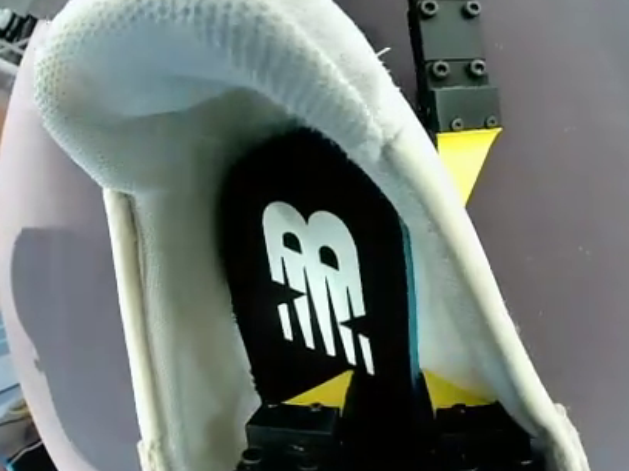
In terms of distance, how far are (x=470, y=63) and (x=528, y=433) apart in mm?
106

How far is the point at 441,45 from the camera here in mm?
77

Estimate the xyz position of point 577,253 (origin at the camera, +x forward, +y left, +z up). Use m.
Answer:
(0.113, -0.119, -0.007)

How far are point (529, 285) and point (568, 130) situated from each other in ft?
0.26

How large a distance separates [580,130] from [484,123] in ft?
0.28

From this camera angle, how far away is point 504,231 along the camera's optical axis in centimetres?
12.2

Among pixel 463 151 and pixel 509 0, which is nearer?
pixel 463 151

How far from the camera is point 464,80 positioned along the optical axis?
7.9 cm

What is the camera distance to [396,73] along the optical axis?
0.436 ft

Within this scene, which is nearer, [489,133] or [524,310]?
[489,133]

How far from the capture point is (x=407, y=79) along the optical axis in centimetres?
13.1

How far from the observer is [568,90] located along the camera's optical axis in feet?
0.37

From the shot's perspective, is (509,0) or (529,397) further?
(509,0)

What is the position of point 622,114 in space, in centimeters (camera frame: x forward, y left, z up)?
(10.5, -15.7, 7.1)

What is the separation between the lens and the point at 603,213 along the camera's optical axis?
109mm

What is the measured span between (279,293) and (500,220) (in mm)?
97

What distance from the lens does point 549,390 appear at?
114 millimetres
